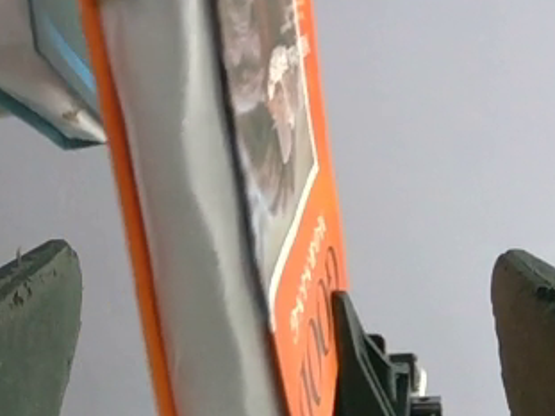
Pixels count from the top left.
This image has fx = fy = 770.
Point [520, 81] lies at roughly 0.820 meters from the camera.
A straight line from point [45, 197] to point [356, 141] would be 0.327 meters long.
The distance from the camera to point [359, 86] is 0.820 meters.
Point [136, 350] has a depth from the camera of 0.775 meters.
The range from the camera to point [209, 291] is 0.202 meters.
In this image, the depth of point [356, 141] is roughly 0.808 meters.
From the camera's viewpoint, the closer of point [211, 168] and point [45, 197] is point [211, 168].
